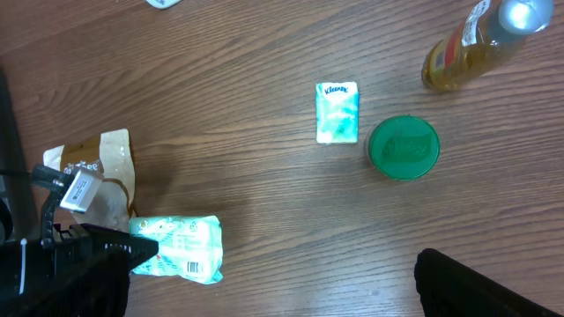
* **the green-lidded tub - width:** 6.7 centimeters
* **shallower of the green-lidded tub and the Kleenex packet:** The green-lidded tub
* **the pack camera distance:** 32.4 centimeters
